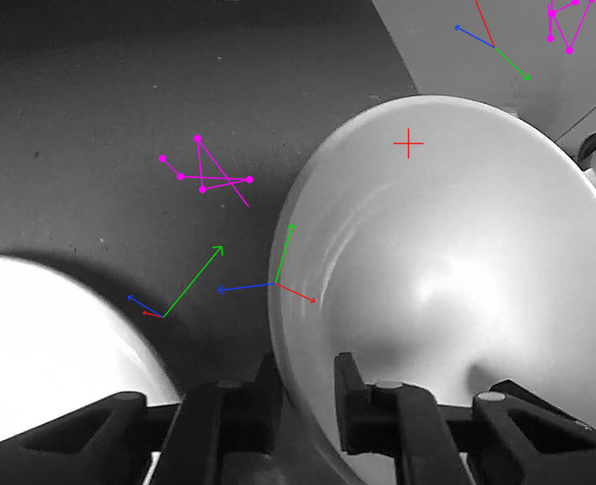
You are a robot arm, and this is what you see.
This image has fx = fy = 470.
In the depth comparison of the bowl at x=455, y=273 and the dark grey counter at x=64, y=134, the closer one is the bowl.
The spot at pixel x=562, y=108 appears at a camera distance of 0.629 meters.
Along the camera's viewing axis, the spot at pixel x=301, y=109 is 0.245 meters out.
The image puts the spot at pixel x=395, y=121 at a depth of 0.138 meters.
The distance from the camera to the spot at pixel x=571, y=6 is 0.389 meters.
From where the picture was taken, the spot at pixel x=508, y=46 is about 0.445 meters away.
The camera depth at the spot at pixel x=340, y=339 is 0.160 meters.
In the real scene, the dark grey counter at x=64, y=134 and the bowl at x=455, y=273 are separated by 0.191 meters, point to point.
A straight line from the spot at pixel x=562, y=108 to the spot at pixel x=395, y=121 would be 0.647 meters long.
